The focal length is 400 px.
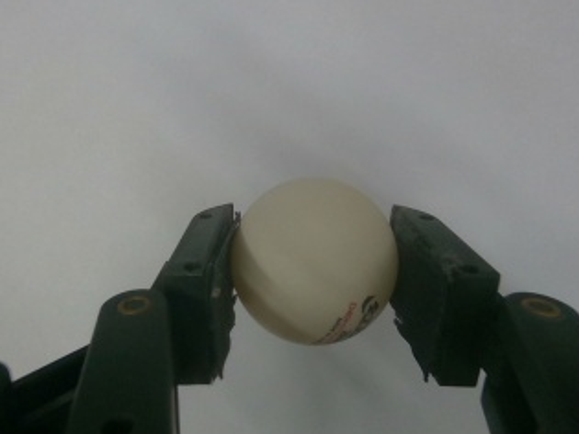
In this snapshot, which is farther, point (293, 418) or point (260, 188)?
point (260, 188)

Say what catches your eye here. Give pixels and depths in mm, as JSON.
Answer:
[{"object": "cream ping-pong ball", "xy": [311, 260], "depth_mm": 71}]

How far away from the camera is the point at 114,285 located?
170 millimetres

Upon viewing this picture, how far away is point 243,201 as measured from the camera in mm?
182

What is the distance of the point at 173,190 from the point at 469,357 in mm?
143

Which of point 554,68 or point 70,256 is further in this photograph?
point 554,68

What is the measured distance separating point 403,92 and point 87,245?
0.165 metres

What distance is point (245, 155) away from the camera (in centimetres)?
18.7

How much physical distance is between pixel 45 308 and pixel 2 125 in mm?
91

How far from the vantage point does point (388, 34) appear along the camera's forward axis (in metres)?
0.205

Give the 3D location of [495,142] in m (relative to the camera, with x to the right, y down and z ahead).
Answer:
(0.098, -0.036, 0.194)

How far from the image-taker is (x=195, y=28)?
0.201 meters

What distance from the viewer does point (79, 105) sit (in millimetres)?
189

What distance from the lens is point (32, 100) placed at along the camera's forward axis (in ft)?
0.616

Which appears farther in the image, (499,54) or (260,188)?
(499,54)

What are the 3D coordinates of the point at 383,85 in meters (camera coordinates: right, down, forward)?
(0.046, -0.065, 0.199)

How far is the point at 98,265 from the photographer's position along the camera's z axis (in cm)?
17.2

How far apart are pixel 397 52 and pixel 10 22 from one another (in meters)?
0.199
